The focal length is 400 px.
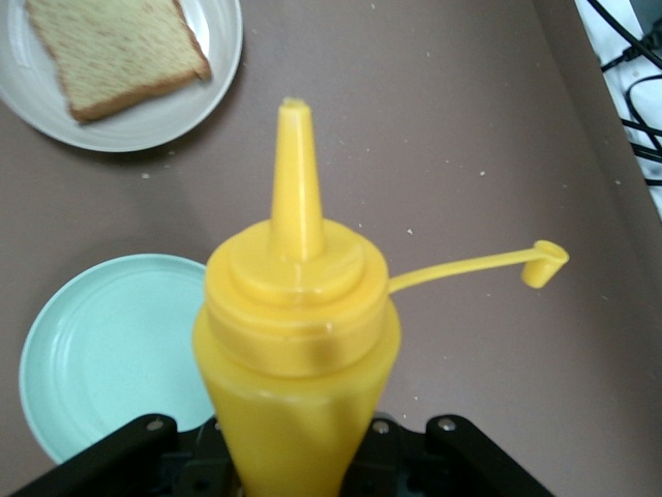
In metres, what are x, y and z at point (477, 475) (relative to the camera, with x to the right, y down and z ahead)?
(0.034, 0.054, 0.095)

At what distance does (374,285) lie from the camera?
3.32 inches

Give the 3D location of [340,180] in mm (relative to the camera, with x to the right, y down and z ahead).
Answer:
(6, -62, 358)

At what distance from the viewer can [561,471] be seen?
0.395 meters

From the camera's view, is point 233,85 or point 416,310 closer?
point 233,85

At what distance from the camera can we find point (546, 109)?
378 mm

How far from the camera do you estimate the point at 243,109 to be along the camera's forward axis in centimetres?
34.5

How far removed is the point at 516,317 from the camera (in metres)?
0.383

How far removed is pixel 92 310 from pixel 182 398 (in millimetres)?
105

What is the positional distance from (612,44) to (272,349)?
1.536 feet

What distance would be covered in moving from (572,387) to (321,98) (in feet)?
1.209

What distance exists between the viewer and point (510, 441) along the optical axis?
387 millimetres

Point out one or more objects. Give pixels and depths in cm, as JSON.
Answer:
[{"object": "mint plate", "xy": [99, 353], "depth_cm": 33.3}, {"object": "beige plate", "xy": [212, 88], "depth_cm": 32.6}, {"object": "yellow squeeze bottle", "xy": [296, 353], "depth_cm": 7.6}, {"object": "bread slice", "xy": [114, 47], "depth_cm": 31.0}]

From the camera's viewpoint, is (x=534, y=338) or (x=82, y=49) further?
(x=534, y=338)

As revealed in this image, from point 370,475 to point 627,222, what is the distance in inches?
16.63

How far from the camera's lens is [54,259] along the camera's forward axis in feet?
1.085

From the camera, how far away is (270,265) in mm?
80

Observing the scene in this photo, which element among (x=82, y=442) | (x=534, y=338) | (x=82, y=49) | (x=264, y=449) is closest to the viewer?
(x=264, y=449)
